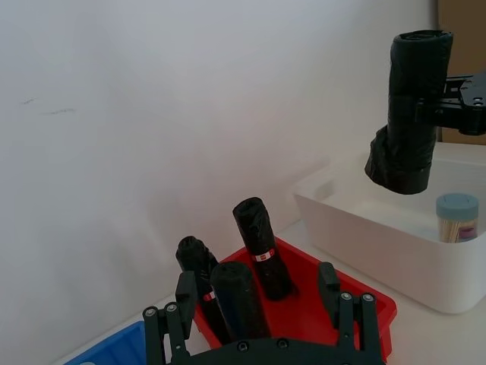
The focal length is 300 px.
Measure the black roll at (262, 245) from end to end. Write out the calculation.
True size ~ 15.7 cm
Opposite edges: (245, 200), (282, 298)
Size in the image = sqrt((282 - 245)**2 + (298 - 200)**2) = 105 px
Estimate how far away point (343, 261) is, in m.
0.48
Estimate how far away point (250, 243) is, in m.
0.41
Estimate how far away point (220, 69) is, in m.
0.51
